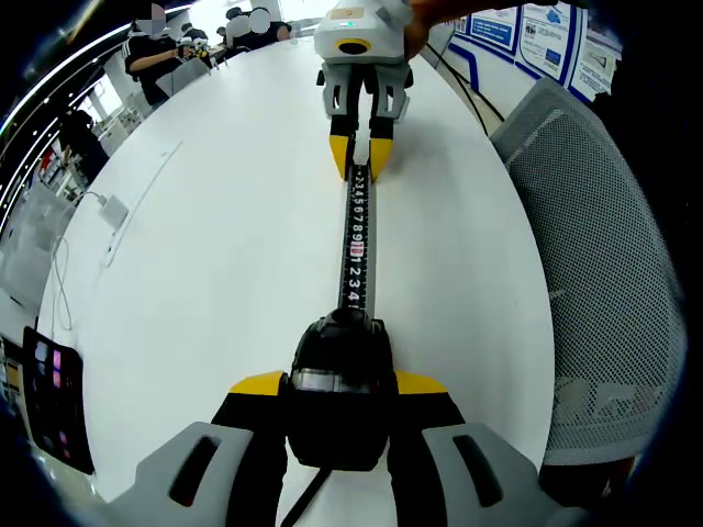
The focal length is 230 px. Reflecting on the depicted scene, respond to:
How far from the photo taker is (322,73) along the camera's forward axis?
7.47 inches

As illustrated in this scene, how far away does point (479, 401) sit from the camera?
0.468 feet

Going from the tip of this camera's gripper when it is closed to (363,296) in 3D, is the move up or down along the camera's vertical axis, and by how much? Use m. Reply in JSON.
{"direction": "up", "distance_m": 0.036}

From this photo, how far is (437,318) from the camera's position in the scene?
175 millimetres

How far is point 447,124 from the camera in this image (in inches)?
11.55

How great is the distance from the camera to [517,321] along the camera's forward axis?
16.6cm

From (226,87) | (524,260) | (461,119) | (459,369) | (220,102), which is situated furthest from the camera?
(226,87)

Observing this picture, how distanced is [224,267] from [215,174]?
16.5 cm

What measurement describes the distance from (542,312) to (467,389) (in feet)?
0.366

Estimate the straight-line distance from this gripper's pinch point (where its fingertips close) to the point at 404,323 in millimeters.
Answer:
76

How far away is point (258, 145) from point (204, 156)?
4.26 inches

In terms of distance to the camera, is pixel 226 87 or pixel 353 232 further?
pixel 226 87

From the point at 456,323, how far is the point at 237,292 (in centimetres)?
19.1

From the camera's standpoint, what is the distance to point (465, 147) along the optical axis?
0.266 m

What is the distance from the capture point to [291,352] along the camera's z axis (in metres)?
0.171

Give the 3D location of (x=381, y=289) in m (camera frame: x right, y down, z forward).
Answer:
(0.029, 0.018, 0.189)

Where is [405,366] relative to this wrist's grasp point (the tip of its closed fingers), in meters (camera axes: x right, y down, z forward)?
(0.042, 0.016, 0.047)

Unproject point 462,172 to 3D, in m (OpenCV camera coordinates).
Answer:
(0.144, -0.117, 0.243)

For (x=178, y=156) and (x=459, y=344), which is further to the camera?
(x=178, y=156)

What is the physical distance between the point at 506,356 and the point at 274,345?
0.198 m

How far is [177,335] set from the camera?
17.8cm

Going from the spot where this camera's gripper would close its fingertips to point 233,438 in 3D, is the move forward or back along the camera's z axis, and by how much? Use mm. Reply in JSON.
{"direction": "back", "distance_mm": 64}

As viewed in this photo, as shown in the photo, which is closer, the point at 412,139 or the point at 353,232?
the point at 353,232

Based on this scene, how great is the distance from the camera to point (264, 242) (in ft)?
0.707

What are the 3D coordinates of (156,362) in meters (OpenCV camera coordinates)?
(-0.196, 0.098, 0.165)

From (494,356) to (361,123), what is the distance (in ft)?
1.098

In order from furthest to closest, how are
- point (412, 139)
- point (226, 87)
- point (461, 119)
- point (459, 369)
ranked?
point (226, 87) → point (461, 119) → point (412, 139) → point (459, 369)
